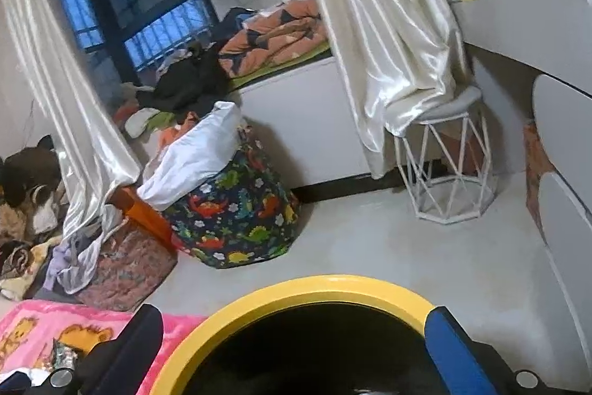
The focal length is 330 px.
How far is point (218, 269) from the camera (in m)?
1.429
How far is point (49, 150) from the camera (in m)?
1.626
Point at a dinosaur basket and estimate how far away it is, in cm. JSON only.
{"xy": [238, 219], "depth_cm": 121.9}
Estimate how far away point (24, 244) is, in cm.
133.4
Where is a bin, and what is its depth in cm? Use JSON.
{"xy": [289, 352], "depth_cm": 33.5}
